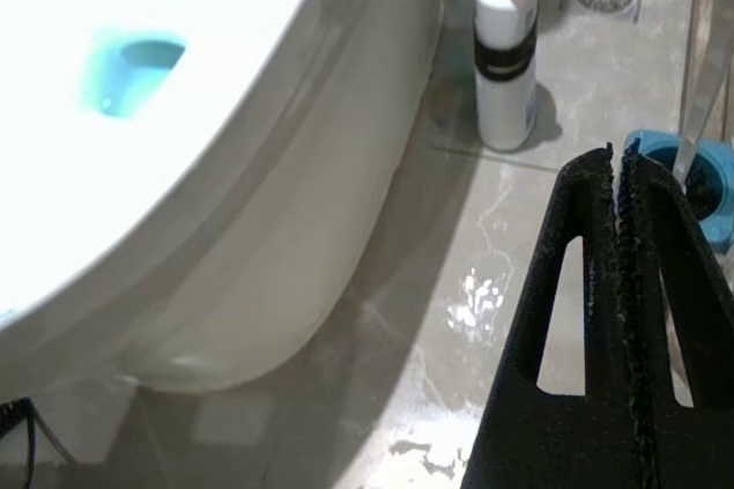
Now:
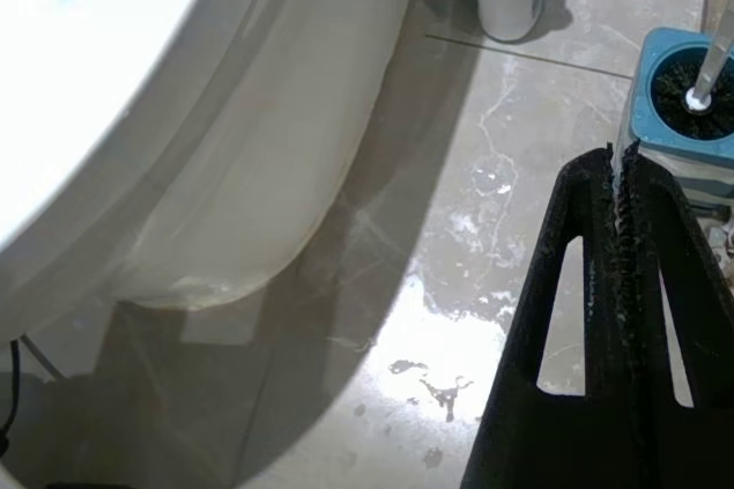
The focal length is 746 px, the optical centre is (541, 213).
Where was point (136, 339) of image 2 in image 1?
[149, 425]
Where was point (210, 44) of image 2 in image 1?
[264, 120]
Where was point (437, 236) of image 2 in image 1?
[437, 325]
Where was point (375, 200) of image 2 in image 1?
[380, 292]
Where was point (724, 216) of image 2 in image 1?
hidden
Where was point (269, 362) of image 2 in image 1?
[275, 445]
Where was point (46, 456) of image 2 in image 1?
out of view
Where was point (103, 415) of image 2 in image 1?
out of view
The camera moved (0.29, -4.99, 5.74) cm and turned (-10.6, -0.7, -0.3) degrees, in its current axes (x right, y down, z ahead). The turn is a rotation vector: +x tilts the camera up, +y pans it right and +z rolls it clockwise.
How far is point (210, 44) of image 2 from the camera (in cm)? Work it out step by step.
Same point in image 1: (264, 120)
Lens distortion: small
Without the rotation = (264, 120) rotated by (10.6, 0.7, 0.3) degrees = (264, -26)
Disparity in y = -26 − 44 = -70 px
Pixels from centre = -26 − 213 = -239 px
Depth = (focal length × move down − pixels from centre × move ahead) / disparity = (746 × (-4.99) − (-239) × 5.74) / (-70) = (-3722.54 − (-1371.86)) / (-70) = -2350.68 / (-70) = 33.6 cm
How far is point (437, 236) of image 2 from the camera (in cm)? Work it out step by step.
Same point in image 1: (437, 325)
Lens distortion: small
Without the rotation = (437, 325) rotated by (10.6, 0.7, 0.3) degrees = (447, 186)
Disparity in y = 186 − 236 = -50 px
Pixels from centre = 186 − 213 = -27 px
Depth = (focal length × move down − pixels from centre × move ahead) / disparity = (746 × (-4.99) − (-27) × 5.74) / (-50) = (-3722.54 − (-154.98)) / (-50) = -3567.56 / (-50) = 71.4 cm
